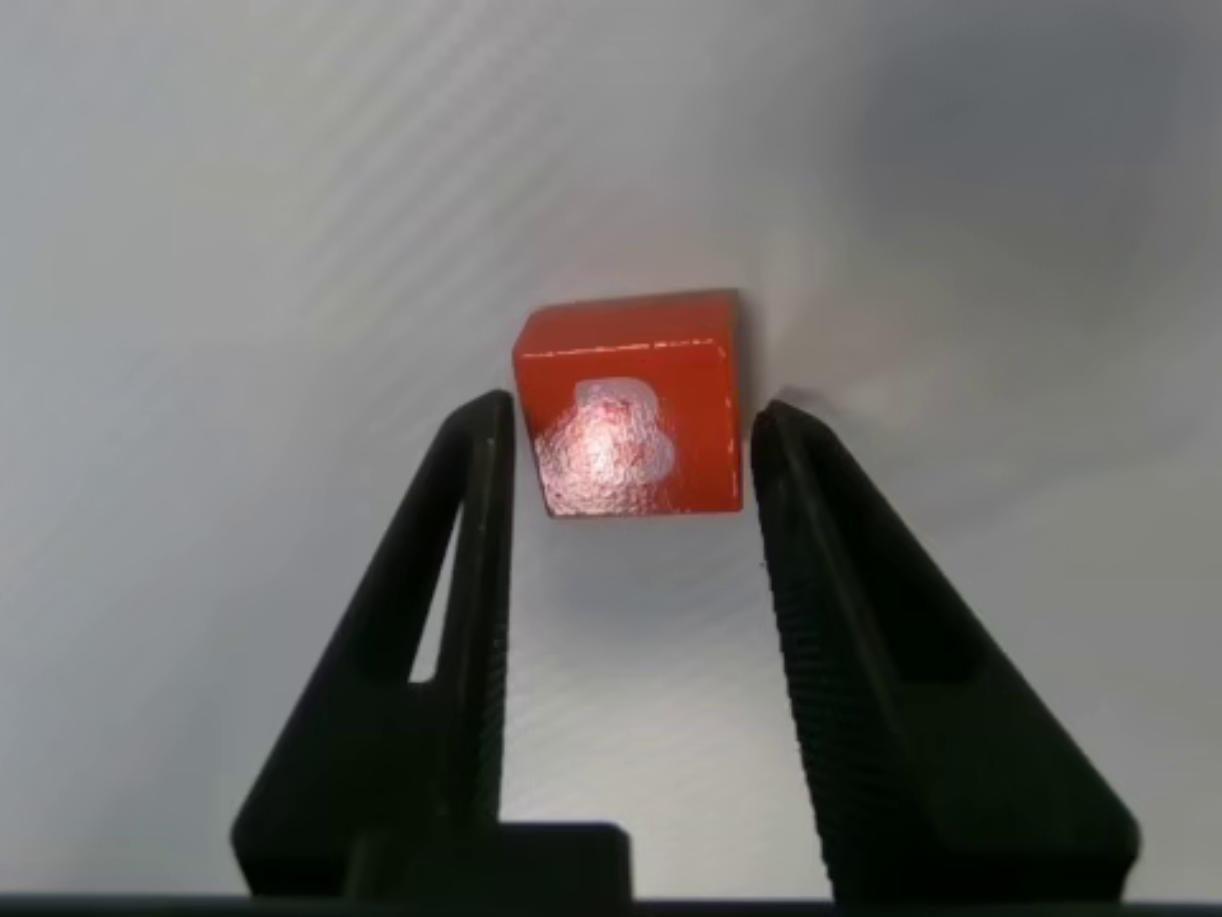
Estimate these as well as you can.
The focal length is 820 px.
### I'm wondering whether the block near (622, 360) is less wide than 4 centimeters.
yes

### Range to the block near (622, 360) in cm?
11.3 centimeters

